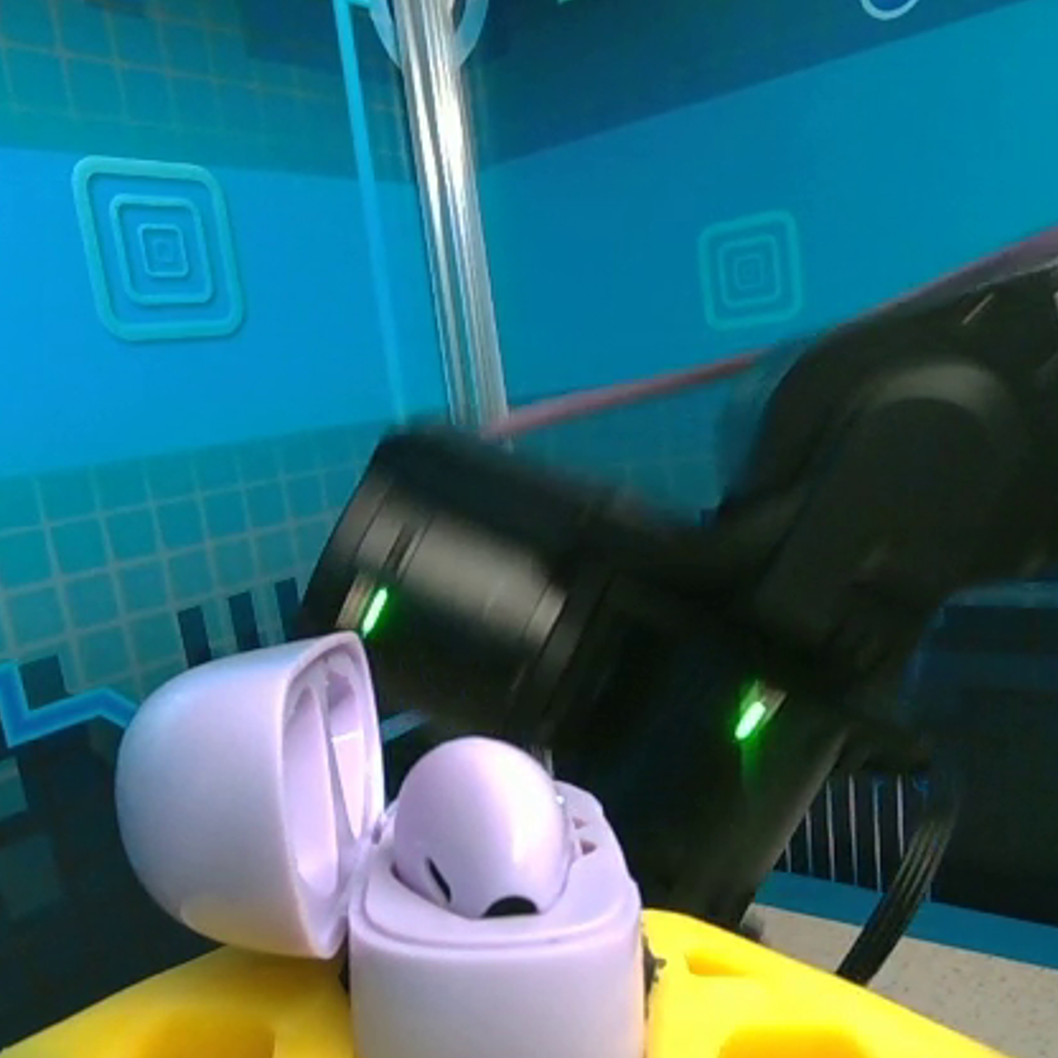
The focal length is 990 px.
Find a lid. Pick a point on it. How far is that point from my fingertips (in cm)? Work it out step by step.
Where the fingertips would meet: pixel (504, 970), depth: about 9.3 cm
Lid: pixel (250, 761), depth: about 6.5 cm
Forward = object depth - fingertip depth = 6.5 - 9.3 = -2.8 cm
Right of the fingertips: about -1.7 cm
Down from the fingertips: about -2.4 cm
Total distance = sqrt(forward^2 + right^2 + down^2) = sqrt((-2.8)^2 + (-1.7)^2 + (-2.4)^2) = 4.1 cm
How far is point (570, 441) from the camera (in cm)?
84.9
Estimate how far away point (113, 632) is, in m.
0.644
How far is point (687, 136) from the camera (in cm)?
72.2
